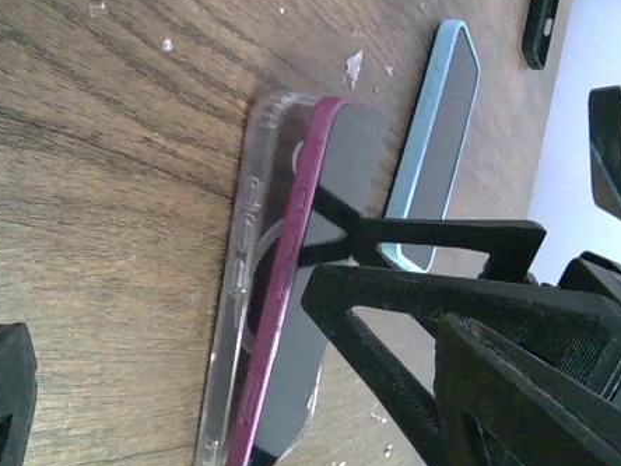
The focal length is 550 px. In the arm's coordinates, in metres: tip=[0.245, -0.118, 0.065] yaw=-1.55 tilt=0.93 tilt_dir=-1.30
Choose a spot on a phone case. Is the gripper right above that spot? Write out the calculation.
Phone case: pixel (283, 114)
Going straight down, the gripper lands at: (37, 266)
Error right in the picture ≈ 0.087 m
Error up in the picture ≈ 0.026 m
Picture right, in the arm's axes = (cos(yaw), sin(yaw)) = (cos(-1.55), sin(-1.55)) = (0.021, -1.000)
Picture up, in the arm's axes = (-sin(yaw), cos(yaw)) = (1.000, 0.021)
Move = error right · picture right + error up · picture up = 0.087 · (0.021, -1.000) + 0.026 · (1.000, 0.021) = (0.028, -0.086) m
Goal = tip + move = (0.245, -0.118) + (0.028, -0.086) = (0.273, -0.204) m
Length of the move = √(0.028² + (-0.086)²) = 0.090 m
Lined up (within 0.02 m)? 0.090 ≥ 0.02, so no
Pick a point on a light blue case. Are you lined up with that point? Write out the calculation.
Light blue case: pixel (453, 30)
Going straight down, the gripper lands at: (37, 266)
Error right in the picture ≈ 0.277 m
Error up in the picture ≈ 0.050 m
Picture right, in the arm's axes = (cos(yaw), sin(yaw)) = (cos(-1.55), sin(-1.55)) = (0.021, -1.000)
Picture up, in the arm's axes = (-sin(yaw), cos(yaw)) = (1.000, 0.021)
Move = error right · picture right + error up · picture up = 0.277 · (0.021, -1.000) + 0.050 · (1.000, 0.021) = (0.056, -0.276) m
Goal = tip + move = (0.245, -0.118) + (0.056, -0.276) = (0.301, -0.394) m
Length of the move = √(0.056² + (-0.276)²) = 0.282 m
Lined up (within 0.02 m)? 0.282 ≥ 0.02, so no
